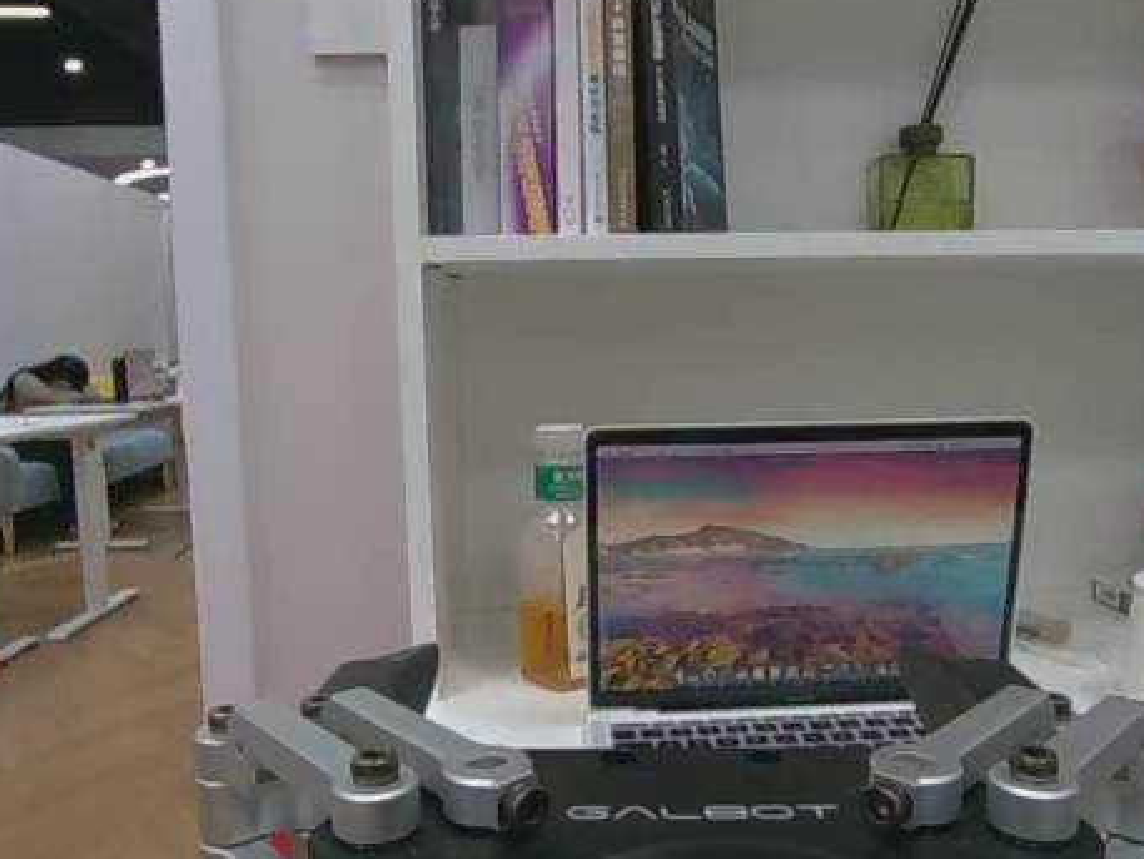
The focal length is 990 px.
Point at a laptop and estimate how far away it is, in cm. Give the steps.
Position in the image: (804, 587)
Edge pixels: (590, 570), (1018, 563)
Span in the image = sqrt((1018 - 590)^2 + (570 - 563)^2) = 428 px
Real span ≈ 28.4 cm
Distance from the camera = focal length * real span / span in the image = 990 * 28.4 / 428 = 65.7 cm
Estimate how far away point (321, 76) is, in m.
0.890
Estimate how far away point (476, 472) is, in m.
0.928
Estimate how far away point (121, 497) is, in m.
5.640
